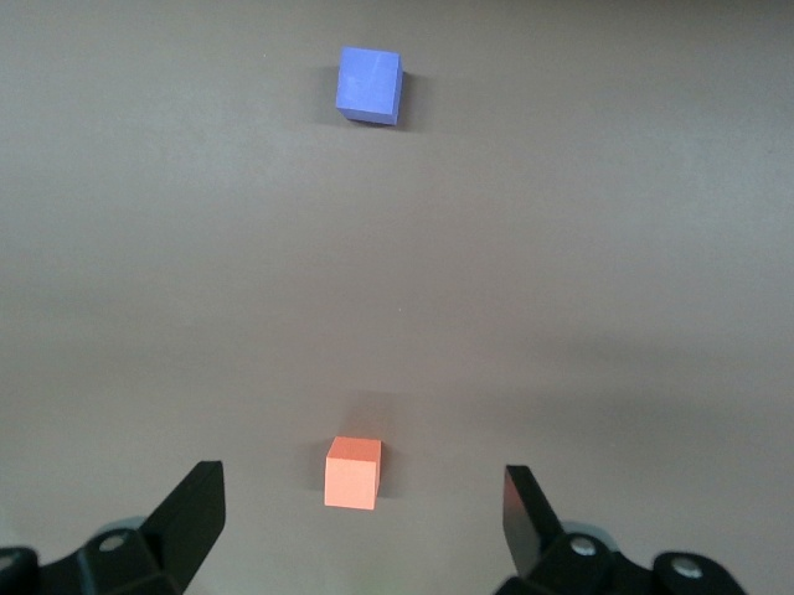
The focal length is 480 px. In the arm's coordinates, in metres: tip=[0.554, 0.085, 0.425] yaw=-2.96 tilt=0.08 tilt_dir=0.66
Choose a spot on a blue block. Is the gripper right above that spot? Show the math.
Blue block: at (370, 73)
Spot straight below the gripper: (412, 295)
Error right in the image: about -0.039 m
Error up in the image: about 0.238 m
Image right, in the arm's axes = (cos(yaw), sin(yaw)) = (cos(-2.96), sin(-2.96)) = (-0.984, -0.181)
Image up, in the arm's axes = (-sin(yaw), cos(yaw)) = (0.181, -0.984)
Move = error right * image right + error up * image up = -0.039 * (-0.984, -0.181) + 0.238 * (0.181, -0.984) = (0.081, -0.227) m
Target = tip + move = (0.554, 0.085) + (0.081, -0.227) = (0.635, -0.142) m
Length of the move = sqrt(0.081^2 + (-0.227)^2) = 0.241 m
Lined up (within 0.02 m)? 0.241 >= 0.02, so no
